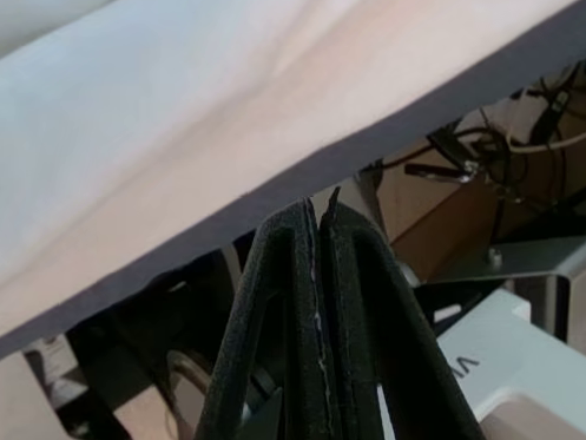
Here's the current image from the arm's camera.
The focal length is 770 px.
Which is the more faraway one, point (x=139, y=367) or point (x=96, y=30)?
point (x=139, y=367)

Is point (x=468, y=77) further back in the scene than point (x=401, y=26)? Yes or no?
yes

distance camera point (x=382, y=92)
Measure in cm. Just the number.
27.3

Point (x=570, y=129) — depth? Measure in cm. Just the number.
147.4

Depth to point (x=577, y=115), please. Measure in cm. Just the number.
147.3

